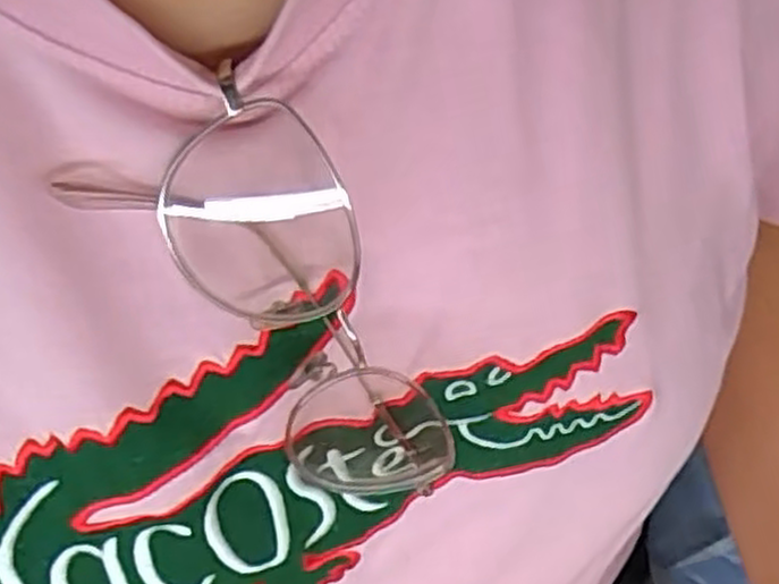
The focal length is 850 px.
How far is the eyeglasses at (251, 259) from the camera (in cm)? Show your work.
Endpoints: (174, 155), (451, 470)
True span ≈ 11.2 cm
Span in the image = √((451 - 174)² + (470 - 155)²) = 419 px
Distance = focal length × true span / span in the image = 850 × 11.2 / 419 = 22.7 cm
